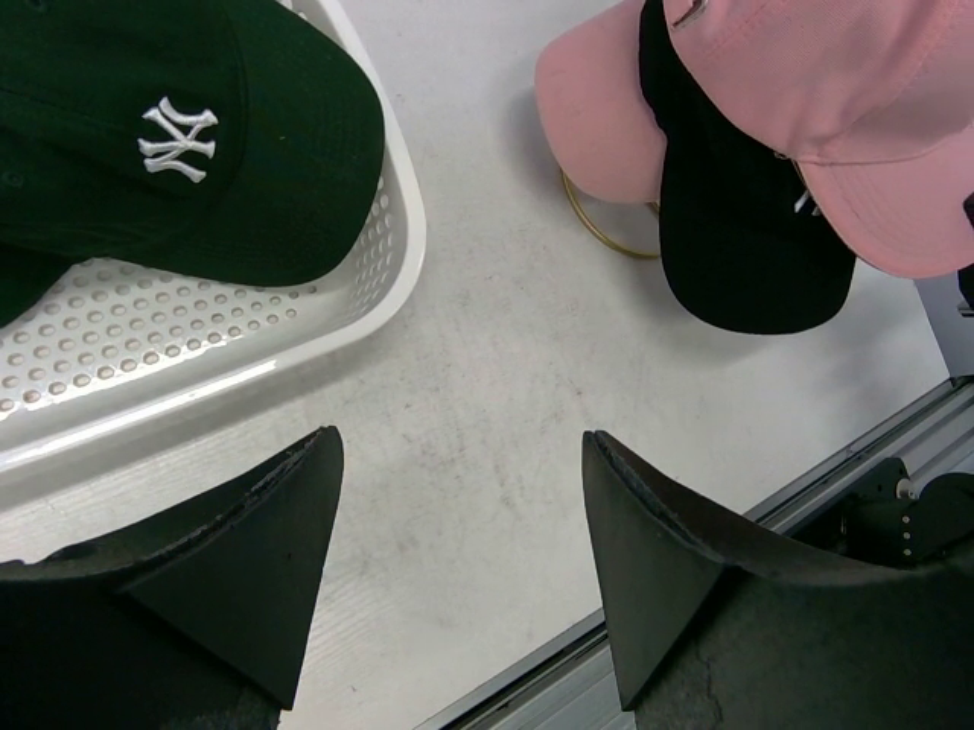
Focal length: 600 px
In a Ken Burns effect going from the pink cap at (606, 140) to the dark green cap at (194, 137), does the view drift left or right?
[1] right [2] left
2
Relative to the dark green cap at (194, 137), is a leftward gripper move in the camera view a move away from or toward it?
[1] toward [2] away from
1
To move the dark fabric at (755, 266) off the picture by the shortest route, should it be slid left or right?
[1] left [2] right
2
